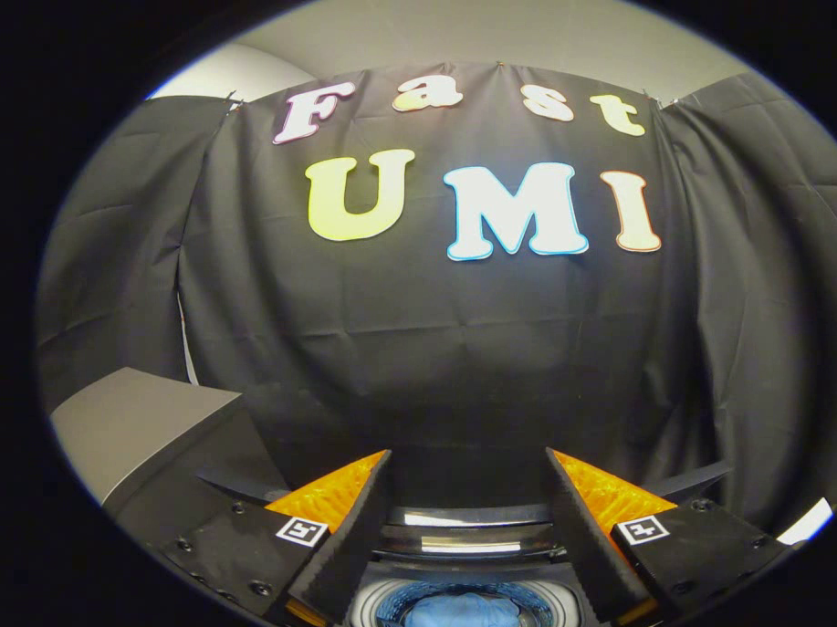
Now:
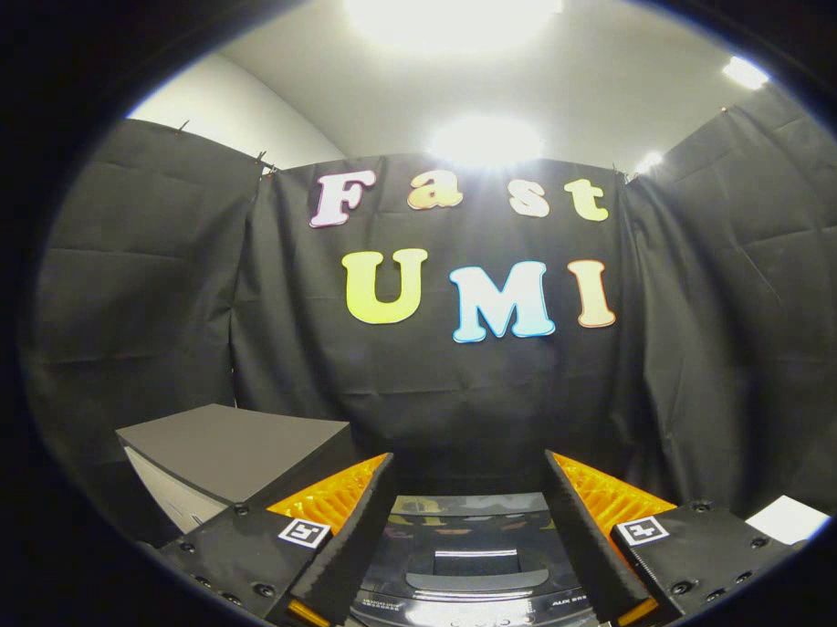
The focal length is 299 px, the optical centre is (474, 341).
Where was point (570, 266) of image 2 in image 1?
[604, 176]
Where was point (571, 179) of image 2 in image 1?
[598, 93]
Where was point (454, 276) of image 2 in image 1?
[449, 177]
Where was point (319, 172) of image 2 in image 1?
[290, 93]
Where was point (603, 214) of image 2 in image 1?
[639, 130]
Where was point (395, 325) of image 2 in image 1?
[369, 241]
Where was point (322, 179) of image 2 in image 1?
[292, 98]
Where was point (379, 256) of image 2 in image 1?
[352, 161]
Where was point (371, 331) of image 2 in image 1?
[339, 251]
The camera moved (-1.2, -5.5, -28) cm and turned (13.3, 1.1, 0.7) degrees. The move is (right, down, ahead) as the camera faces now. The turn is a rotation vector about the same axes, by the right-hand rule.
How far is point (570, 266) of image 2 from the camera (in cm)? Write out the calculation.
Match in image 1: (604, 176)
Lens distortion: too large to triangulate
Depth by eye ≈ 108.8 cm
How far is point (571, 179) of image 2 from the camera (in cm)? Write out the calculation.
Match in image 1: (598, 93)
Lens distortion: too large to triangulate
Depth by eye ≈ 115.9 cm
